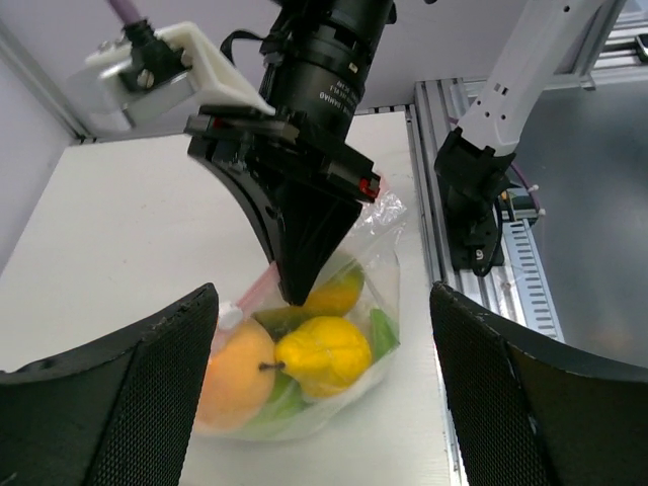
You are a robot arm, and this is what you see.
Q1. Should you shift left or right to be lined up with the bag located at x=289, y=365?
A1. left

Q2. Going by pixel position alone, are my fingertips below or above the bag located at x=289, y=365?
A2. above

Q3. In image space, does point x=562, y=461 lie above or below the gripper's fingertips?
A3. below

